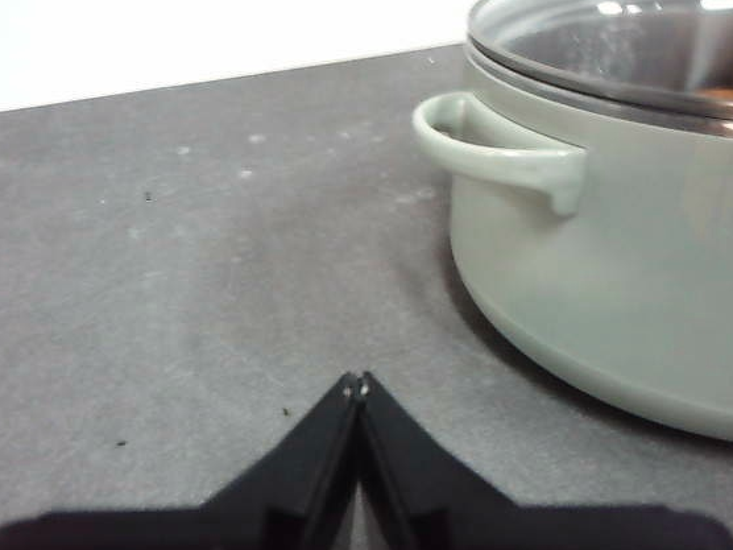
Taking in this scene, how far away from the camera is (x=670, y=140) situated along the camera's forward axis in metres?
0.17

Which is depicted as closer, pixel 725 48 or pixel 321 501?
pixel 321 501

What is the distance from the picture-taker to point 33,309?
0.35m

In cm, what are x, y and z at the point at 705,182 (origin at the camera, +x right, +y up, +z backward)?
(9.7, 2.6, -17.3)

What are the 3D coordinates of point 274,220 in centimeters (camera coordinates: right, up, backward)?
(-6.4, 3.8, -41.4)

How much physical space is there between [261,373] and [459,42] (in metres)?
0.59

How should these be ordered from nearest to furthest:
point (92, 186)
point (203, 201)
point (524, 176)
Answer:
point (524, 176), point (203, 201), point (92, 186)

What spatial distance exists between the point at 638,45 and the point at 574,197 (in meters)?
0.19

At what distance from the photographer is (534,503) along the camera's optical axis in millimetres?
227

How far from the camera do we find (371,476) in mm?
102

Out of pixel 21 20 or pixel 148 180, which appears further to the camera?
pixel 21 20

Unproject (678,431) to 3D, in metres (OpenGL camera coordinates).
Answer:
(0.127, -0.064, -0.249)

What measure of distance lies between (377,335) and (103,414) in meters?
0.14

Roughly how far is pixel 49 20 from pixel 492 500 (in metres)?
0.71

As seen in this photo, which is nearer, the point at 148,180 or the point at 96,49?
the point at 148,180

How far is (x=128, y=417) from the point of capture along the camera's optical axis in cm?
27.4

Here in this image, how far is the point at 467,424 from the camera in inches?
10.21

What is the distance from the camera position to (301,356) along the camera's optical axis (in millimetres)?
301

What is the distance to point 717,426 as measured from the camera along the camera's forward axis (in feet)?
0.70

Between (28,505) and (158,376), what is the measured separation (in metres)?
0.08

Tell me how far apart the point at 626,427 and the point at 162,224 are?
31.9 centimetres

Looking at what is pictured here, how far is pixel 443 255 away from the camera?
367 mm

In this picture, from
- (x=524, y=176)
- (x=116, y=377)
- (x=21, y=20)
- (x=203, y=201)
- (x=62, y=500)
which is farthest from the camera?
(x=21, y=20)
